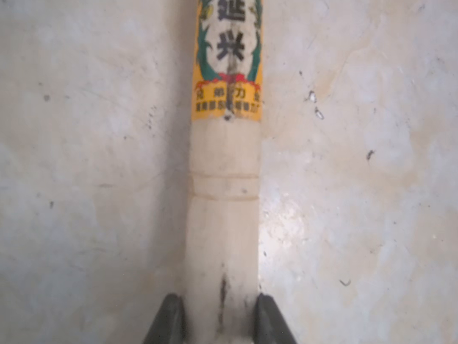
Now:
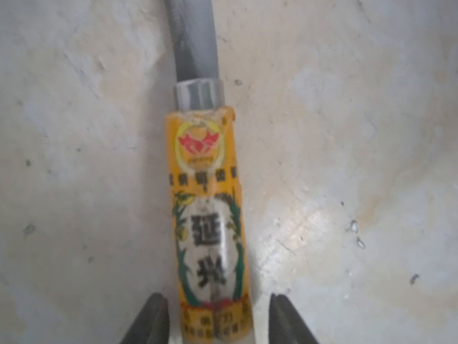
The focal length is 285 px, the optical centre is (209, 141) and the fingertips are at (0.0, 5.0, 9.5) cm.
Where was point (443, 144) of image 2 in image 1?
[388, 31]
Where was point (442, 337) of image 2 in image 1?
[399, 215]
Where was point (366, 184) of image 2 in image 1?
[322, 58]
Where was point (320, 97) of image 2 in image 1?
out of view
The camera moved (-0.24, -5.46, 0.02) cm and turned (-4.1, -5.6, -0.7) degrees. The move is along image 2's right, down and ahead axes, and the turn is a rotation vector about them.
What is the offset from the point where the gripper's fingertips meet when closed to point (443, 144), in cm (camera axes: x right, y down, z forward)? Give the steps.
Same point in image 1: (388, 31)
Lens distortion: small
With the camera's turn undone = (388, 31) rotated by (4.1, 5.6, 0.7) degrees = (438, 0)
Parallax in y = 0 − 144 = -144 px
Pixels from centre = 0 − 141 = -141 px
Depth = (focal length × move down − pixels from centre × move ahead) ÷ parallax = (285 × (-5.46) − (-141) × 0.02) ÷ (-144) = (-1556.1 − (-2.82)) ÷ (-144) = -1553.28 ÷ (-144) = 10.8 cm
Right of the camera = (x − centre x) × depth ÷ focal length = (443 − 209) × 10.8 ÷ 285 = 8.9 cm
Down from the camera = (y − centre y) × depth ÷ focal length = (144 − 141) × 10.8 ÷ 285 = 0.1 cm
Offset = (right, down, depth) − fingertips = (8.9, 0.1, 10.8) − (0.0, 5.0, 9.5) = (8.9, -4.9, 1.3) cm
Between the fingers? no
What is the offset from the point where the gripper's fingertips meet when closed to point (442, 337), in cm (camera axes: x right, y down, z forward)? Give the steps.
Same point in image 1: (399, 215)
Lens distortion: small
With the camera's turn undone = (399, 215) rotated by (4.1, 5.6, 0.7) degrees = (438, 201)
Parallax in y = 201 − 337 = -136 px
Pixels from centre = 201 − 141 = 60 px
Depth = (focal length × move down − pixels from centre × move ahead) ÷ parallax = (285 × (-5.46) − 60 × 0.02) ÷ (-136) = (-1556.1 − 1.2) ÷ (-136) = -1557.3 ÷ (-136) = 11.5 cm
Right of the camera ≈ 9.5 cm
Down from the camera ≈ 7.4 cm
Offset = (right, down, depth) − fingertips = (9.5, 7.4, 11.5) − (0.0, 5.0, 9.5) = (9.5, 2.4, 2.0) cm
Between the fingers? no
